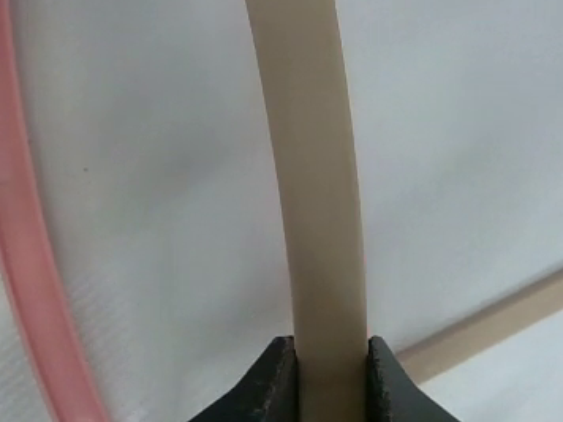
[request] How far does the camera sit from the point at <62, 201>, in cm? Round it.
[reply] Approx. 20 cm
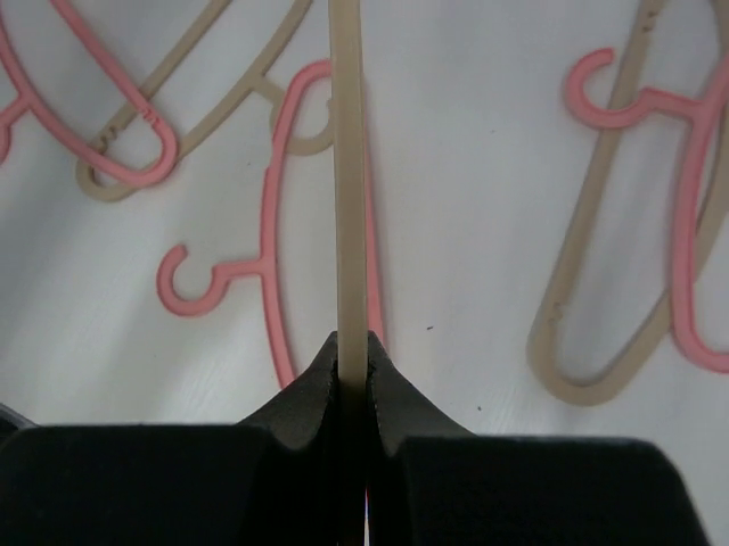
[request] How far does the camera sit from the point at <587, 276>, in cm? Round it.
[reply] Approx. 39 cm
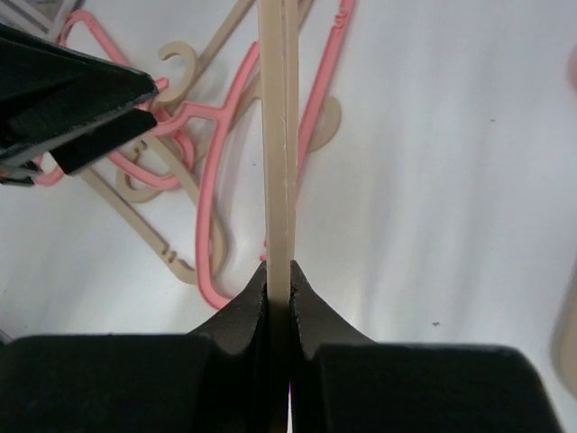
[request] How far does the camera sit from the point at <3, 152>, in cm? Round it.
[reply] Approx. 15 cm
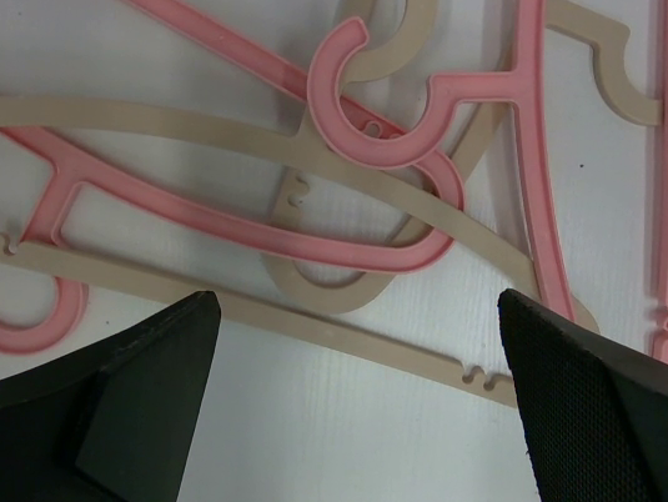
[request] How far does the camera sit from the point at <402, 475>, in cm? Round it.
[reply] Approx. 32 cm
